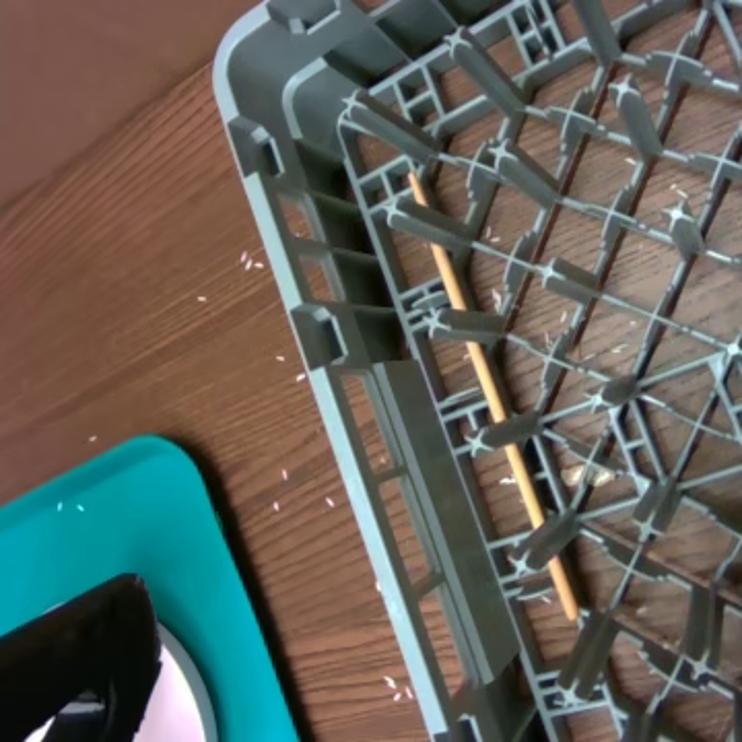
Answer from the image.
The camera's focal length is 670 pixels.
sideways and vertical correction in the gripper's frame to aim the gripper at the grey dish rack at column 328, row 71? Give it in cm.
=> Left: 7.6 centimeters; up: 6.8 centimeters.
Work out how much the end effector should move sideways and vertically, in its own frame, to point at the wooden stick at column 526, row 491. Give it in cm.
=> Right: 2.5 centimeters; down: 12.1 centimeters.
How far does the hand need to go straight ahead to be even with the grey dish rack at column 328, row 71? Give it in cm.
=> About 30.2 centimeters.
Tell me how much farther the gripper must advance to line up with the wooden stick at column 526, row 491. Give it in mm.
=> About 203 millimeters.
